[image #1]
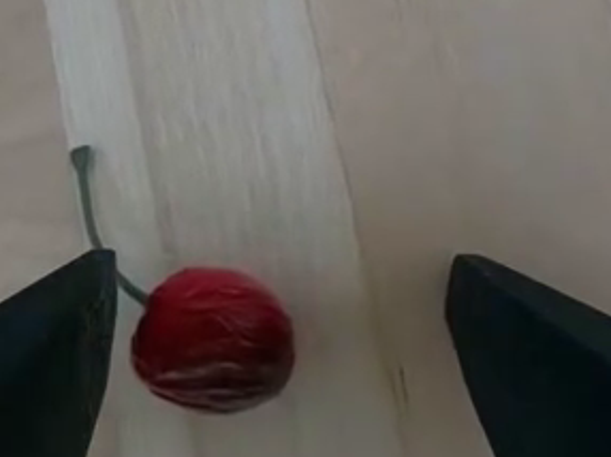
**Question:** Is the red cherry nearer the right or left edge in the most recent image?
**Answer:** left

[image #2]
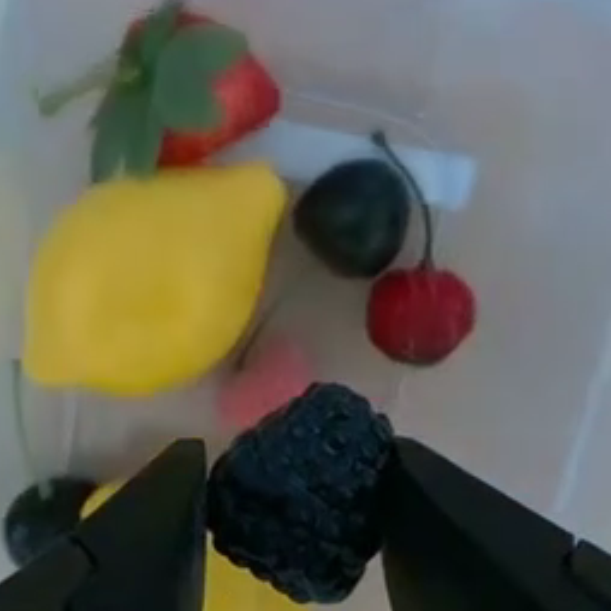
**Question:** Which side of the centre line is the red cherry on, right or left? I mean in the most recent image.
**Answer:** right

